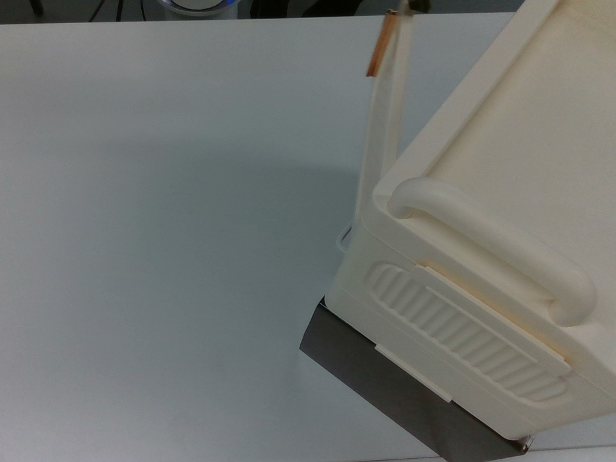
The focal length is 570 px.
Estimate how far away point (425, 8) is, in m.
0.569
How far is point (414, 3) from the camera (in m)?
0.569
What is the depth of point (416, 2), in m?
0.565
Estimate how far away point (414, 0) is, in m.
0.564
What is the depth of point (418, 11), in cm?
58.0
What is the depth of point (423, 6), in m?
0.570
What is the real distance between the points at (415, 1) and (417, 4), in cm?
0.3
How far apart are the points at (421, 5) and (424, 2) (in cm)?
0.4
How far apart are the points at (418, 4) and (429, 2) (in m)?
0.012
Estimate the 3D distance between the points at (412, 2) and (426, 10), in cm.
1.6
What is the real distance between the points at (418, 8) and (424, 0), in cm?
0.8
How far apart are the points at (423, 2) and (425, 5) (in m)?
0.004
